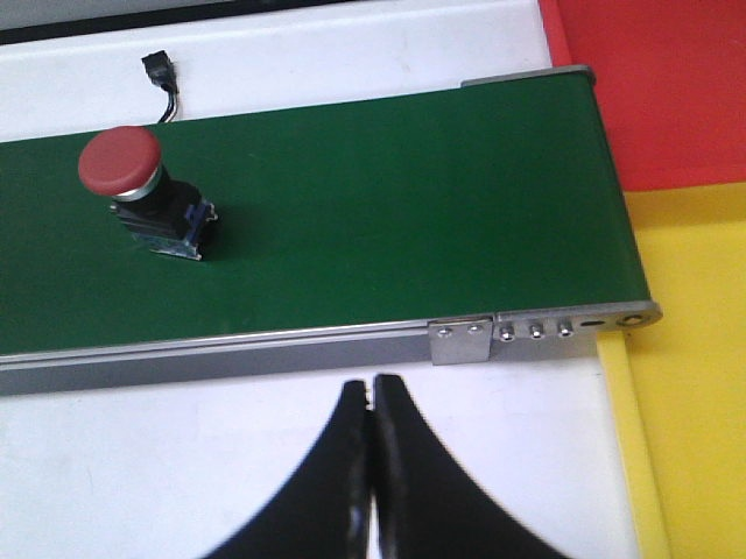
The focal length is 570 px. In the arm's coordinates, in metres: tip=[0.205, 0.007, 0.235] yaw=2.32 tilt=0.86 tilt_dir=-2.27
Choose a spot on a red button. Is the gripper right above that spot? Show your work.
Red button: at (118, 162)
Going straight down, the gripper lands at: (446, 519)
Offset right in the picture ≈ -0.126 m
Offset up in the picture ≈ 0.139 m
Picture right, in the arm's axes = (cos(yaw), sin(yaw)) = (cos(2.32), sin(2.32)) = (-0.681, 0.732)
Picture up, in the arm's axes = (-sin(yaw), cos(yaw)) = (-0.732, -0.681)
Move = offset right × picture right + offset up × picture up = -0.126 × (-0.681, 0.732) + 0.139 × (-0.732, -0.681) = (-0.016, -0.187) m
New position = tip + move = (0.205, 0.007) + (-0.016, -0.187) = (0.189, -0.180) m
Length of the move = √((-0.016)² + (-0.187)²) = 0.188 m
Lined up (within 0.02 m)? 0.188 ≥ 0.02, so no
